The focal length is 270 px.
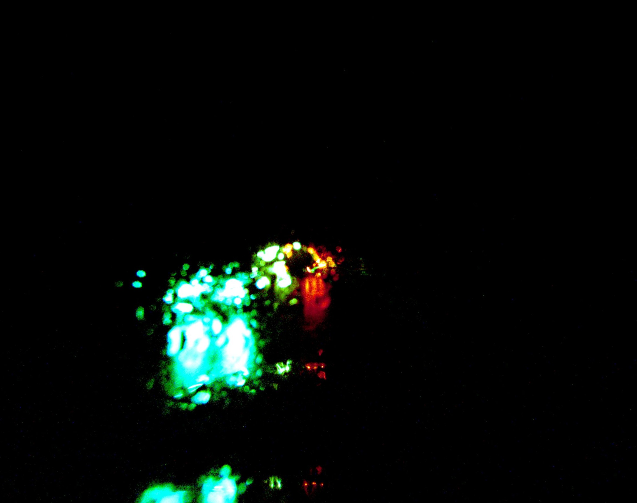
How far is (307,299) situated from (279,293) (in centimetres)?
282

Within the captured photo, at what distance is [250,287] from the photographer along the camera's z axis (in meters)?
9.85

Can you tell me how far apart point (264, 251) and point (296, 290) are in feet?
226

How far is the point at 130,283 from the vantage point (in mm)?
10304

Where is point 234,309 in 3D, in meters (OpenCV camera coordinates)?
(-2.81, 1.93, 9.12)

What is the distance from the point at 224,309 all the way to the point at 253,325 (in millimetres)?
3311

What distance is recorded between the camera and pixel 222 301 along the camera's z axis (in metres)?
9.33

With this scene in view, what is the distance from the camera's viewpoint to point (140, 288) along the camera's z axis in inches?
429

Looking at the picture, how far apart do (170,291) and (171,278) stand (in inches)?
25.3

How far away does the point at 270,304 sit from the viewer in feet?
30.9

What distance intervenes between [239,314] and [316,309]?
7.43 ft

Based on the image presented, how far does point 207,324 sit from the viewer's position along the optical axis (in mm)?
9181

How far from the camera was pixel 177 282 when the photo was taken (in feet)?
45.1

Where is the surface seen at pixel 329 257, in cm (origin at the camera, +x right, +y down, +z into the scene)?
(222, 123, 5544)

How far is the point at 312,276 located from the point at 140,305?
1733cm

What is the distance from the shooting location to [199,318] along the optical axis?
740 cm

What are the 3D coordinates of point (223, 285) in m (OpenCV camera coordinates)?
(-3.28, 1.18, 9.43)

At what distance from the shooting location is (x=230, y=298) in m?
9.41
